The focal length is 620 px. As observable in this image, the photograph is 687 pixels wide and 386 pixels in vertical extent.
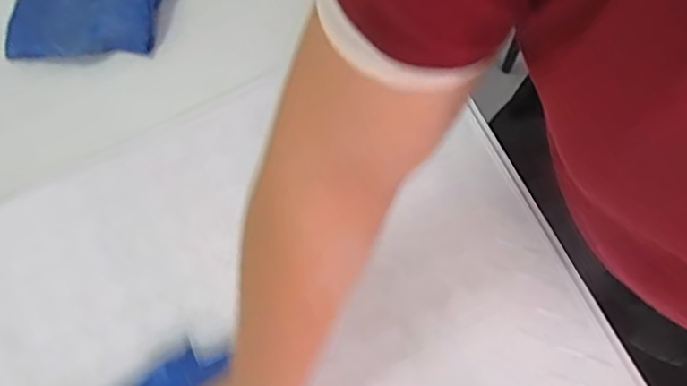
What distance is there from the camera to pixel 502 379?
0.481 m

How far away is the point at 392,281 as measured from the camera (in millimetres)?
490

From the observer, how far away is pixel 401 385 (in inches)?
18.79

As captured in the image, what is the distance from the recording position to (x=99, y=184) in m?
0.516

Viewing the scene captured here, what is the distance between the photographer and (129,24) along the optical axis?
0.564 m

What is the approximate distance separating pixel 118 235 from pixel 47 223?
6.0cm

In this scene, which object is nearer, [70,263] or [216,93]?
[70,263]

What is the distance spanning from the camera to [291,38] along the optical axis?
1.771 ft

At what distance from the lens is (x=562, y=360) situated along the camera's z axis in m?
0.482

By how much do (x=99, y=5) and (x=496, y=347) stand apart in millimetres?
463

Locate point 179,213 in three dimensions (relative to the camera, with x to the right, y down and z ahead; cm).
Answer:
(-13.6, 1.7, 50.8)

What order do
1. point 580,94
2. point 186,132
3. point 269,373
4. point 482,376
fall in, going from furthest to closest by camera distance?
point 186,132 > point 482,376 > point 269,373 > point 580,94

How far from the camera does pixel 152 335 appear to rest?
19.22 inches

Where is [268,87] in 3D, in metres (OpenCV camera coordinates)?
(-0.067, -0.093, 0.541)

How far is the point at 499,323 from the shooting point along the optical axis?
48.8cm

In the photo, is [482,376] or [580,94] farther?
[482,376]

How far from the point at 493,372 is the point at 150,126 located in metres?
0.354

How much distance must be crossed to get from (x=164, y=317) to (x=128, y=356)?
40 millimetres

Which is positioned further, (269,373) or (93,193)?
(93,193)

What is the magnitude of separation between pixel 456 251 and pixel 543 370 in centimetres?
11.1

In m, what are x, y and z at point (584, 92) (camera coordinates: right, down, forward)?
(0.089, -0.037, 0.230)

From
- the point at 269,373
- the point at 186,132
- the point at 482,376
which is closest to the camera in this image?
the point at 269,373

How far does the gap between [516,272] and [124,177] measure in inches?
13.10
